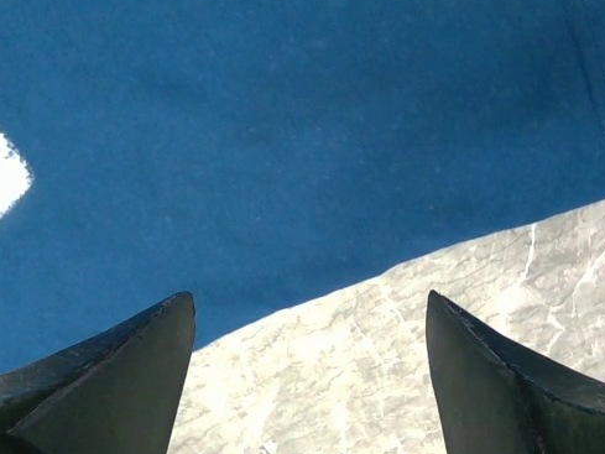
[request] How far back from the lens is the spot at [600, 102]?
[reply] 19.9 centimetres
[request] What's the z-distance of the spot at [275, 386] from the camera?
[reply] 27.8 centimetres
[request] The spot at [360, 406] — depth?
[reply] 27.8 centimetres
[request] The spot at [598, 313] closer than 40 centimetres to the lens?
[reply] Yes
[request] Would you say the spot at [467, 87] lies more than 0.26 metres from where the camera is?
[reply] No
